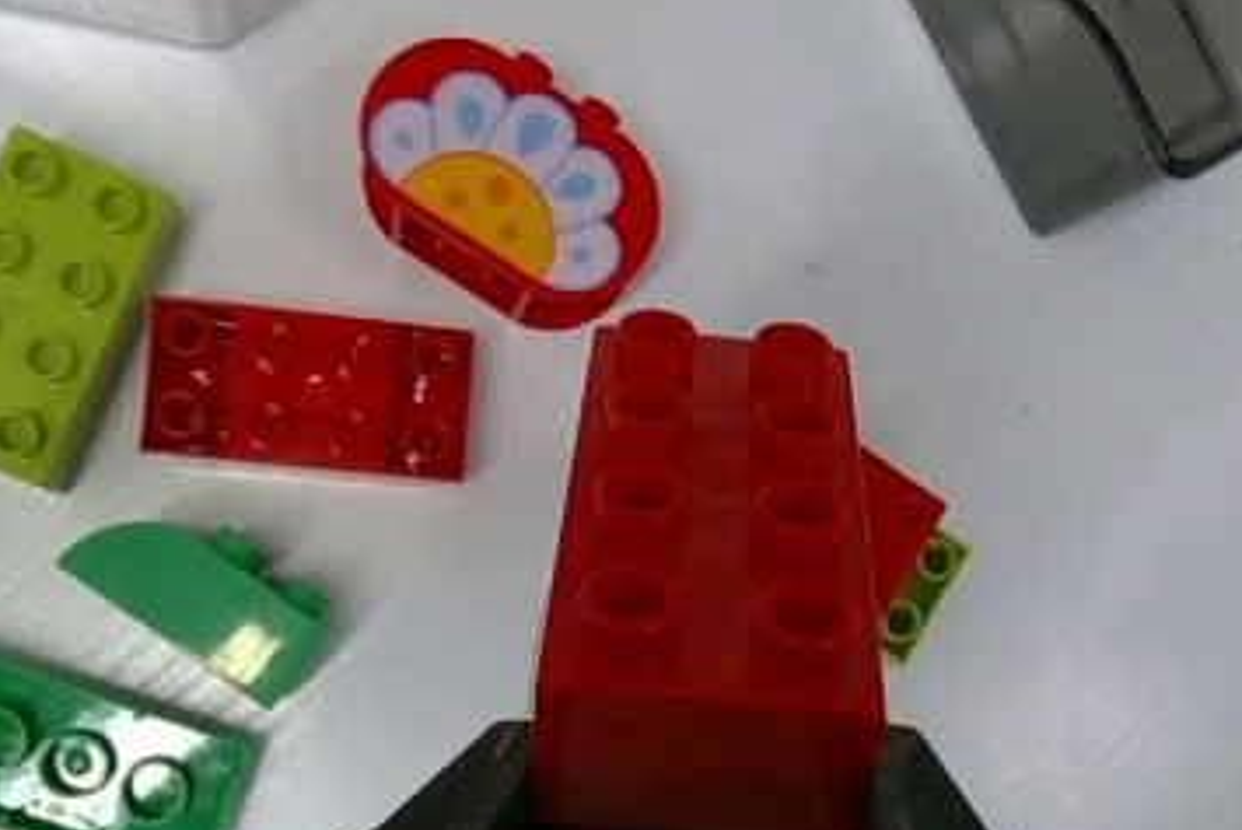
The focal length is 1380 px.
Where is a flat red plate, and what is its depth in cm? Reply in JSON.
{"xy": [302, 390], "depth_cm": 27.5}
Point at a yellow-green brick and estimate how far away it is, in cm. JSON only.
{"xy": [29, 302], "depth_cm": 26.3}
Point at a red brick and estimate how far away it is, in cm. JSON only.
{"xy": [701, 565], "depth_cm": 13.6}
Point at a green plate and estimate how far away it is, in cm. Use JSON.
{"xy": [68, 758], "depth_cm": 27.5}
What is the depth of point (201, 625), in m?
0.26
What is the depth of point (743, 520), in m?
0.14
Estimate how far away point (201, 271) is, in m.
0.29
